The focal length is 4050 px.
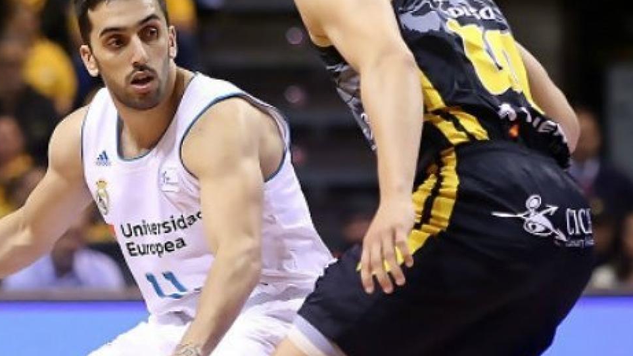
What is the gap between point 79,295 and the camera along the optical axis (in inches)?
600

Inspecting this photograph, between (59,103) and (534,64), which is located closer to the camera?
(534,64)

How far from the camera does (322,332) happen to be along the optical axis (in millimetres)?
9534

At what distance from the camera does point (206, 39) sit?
21.7 meters

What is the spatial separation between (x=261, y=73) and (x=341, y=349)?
38.7 feet

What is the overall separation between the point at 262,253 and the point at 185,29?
9455mm

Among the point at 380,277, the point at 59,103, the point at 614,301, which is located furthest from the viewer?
the point at 59,103

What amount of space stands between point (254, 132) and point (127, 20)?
436 millimetres

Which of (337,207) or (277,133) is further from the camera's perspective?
(337,207)

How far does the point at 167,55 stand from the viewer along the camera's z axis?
34.5 ft

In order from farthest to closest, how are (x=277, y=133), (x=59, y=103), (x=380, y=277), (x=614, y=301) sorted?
(x=59, y=103) → (x=614, y=301) → (x=277, y=133) → (x=380, y=277)

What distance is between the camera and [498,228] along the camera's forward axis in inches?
372

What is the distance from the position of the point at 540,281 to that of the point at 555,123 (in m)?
0.53

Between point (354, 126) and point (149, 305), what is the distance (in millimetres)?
10157

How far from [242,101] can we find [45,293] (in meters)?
4.81

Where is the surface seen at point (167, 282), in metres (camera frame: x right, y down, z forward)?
(-0.40, 0.28, 10.81)

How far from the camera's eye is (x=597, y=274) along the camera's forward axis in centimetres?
1777

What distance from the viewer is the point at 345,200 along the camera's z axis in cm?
2065

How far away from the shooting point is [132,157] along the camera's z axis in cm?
1070

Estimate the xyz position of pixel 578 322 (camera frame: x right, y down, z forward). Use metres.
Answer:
(0.99, 0.55, 15.28)

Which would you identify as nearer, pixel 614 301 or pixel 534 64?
pixel 534 64

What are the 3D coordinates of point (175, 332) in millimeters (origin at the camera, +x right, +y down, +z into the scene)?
(-374, 409, 10756)

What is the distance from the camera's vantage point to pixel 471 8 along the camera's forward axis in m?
9.86
